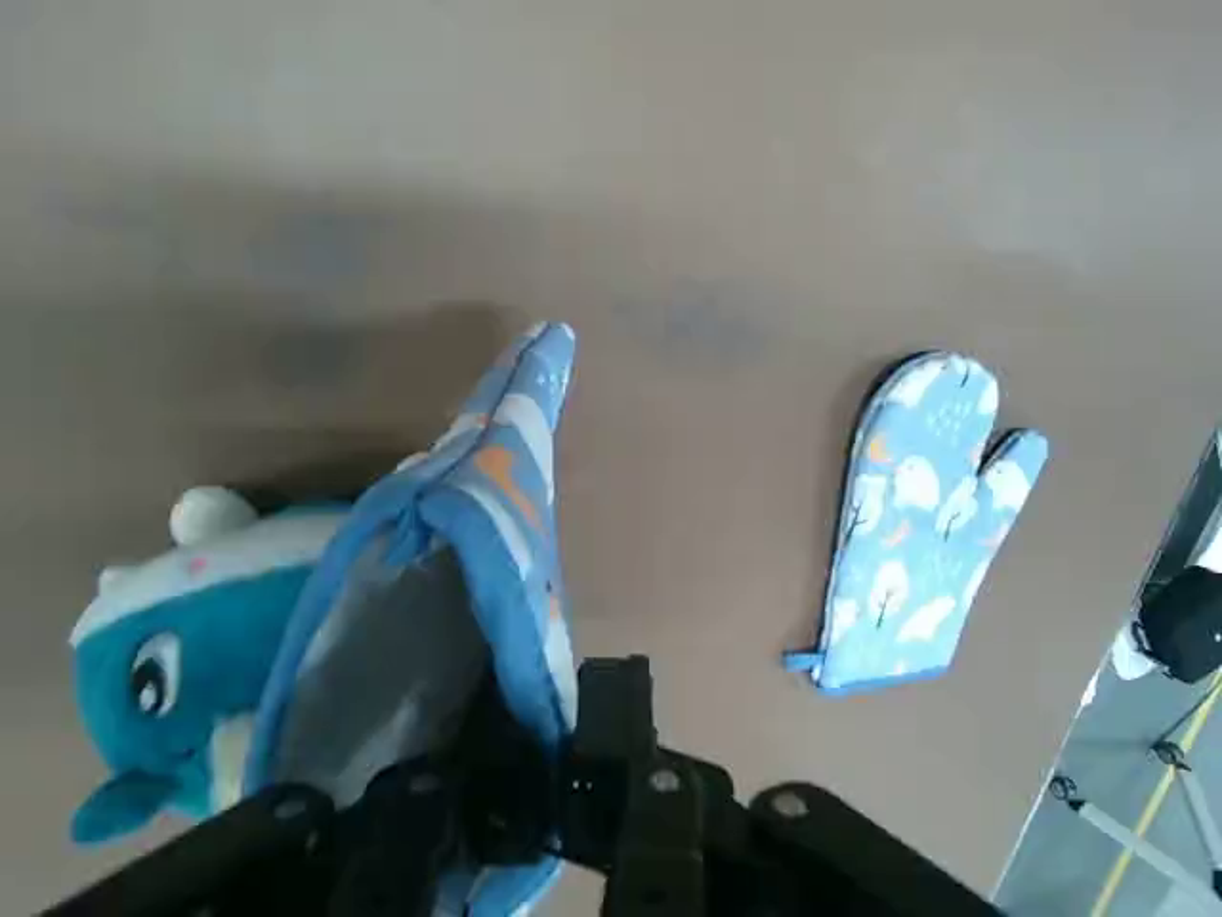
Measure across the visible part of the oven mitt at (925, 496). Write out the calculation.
True size: about 25.8 cm
Edges: (833, 693), (985, 369)
Size in pixels = sqrt((985 - 833)^2 + (693 - 369)^2) = 358 px
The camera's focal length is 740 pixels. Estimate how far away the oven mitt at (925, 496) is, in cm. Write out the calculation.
Depth = focal length * true size / size in pixels = 740 * 25.8 / 358 = 53.3 cm
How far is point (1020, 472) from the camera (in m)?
0.532
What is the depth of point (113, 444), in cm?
34.5
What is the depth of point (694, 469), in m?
0.459
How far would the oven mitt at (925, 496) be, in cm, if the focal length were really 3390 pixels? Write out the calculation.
Depth = focal length * true size / size in pixels = 3390 * 25.8 / 358 = 244.3 cm
